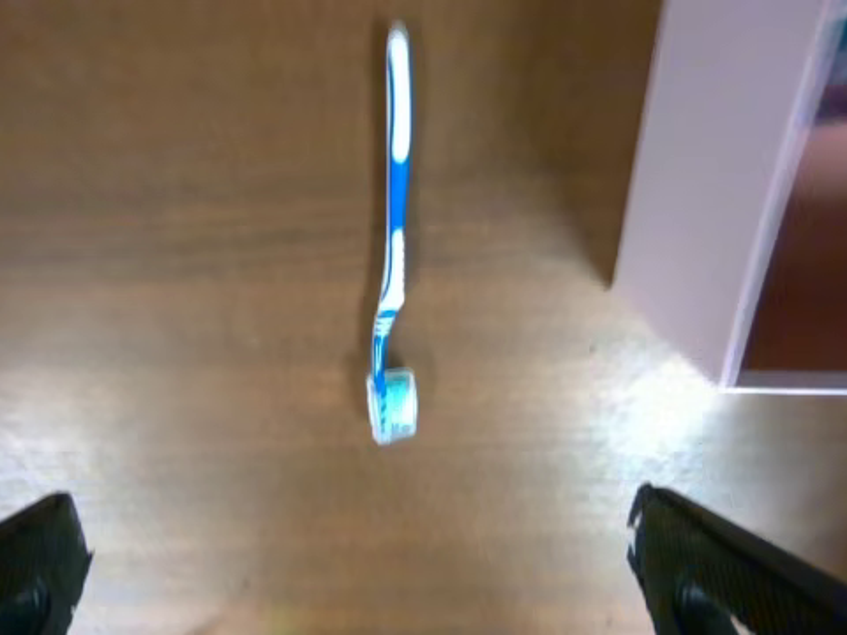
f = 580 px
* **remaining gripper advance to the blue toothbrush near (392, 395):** 171 mm
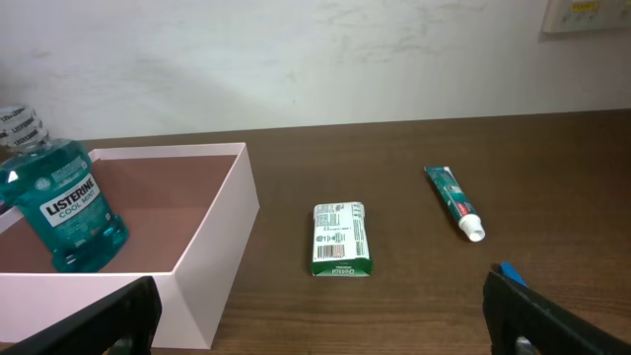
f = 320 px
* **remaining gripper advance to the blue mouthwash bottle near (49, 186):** 186 mm
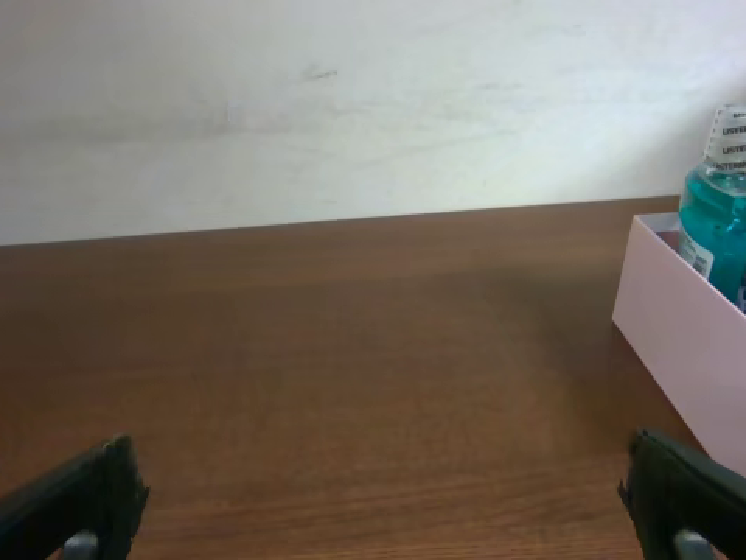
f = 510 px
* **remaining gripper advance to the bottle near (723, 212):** 212 mm
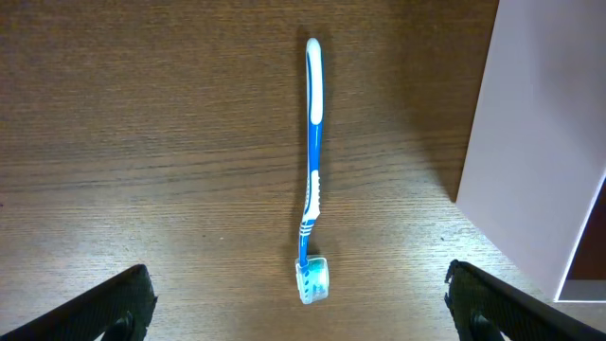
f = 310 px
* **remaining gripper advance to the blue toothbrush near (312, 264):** 107 mm
